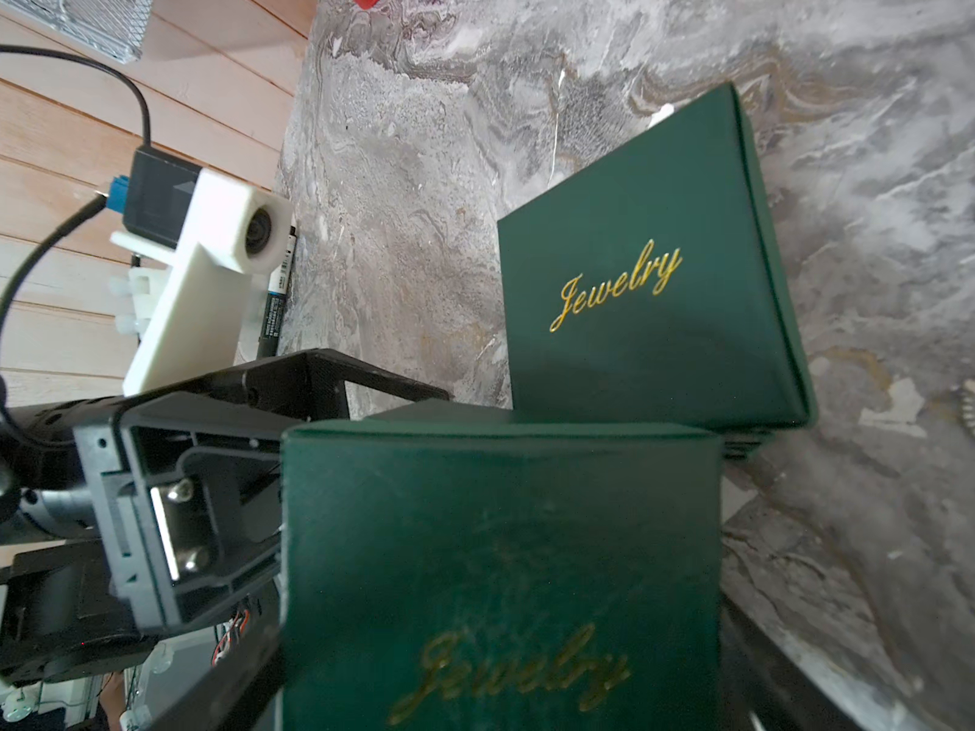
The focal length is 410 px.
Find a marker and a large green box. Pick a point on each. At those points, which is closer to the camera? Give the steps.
Marker: pixel (276, 293), depth ≈ 40.6 cm
Large green box: pixel (649, 234), depth ≈ 11.8 cm
Depths: 11.8 < 40.6
Closer to the camera: large green box
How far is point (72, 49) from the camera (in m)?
0.418
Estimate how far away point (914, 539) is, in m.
0.099
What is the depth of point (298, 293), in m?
0.391
